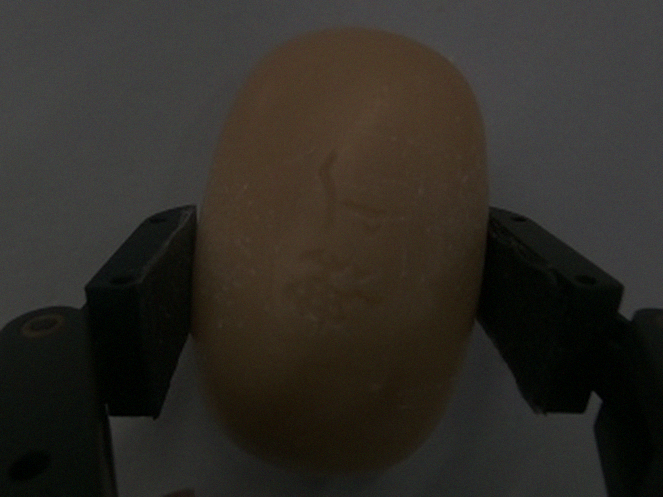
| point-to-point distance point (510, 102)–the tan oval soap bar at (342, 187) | 64mm |
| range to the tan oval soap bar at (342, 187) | 78mm |
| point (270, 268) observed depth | 79mm |
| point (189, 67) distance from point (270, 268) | 65mm |
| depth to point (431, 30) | 116mm |
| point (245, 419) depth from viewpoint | 83mm |
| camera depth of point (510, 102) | 117mm |
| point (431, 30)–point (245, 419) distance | 103mm |
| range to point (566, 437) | 114mm |
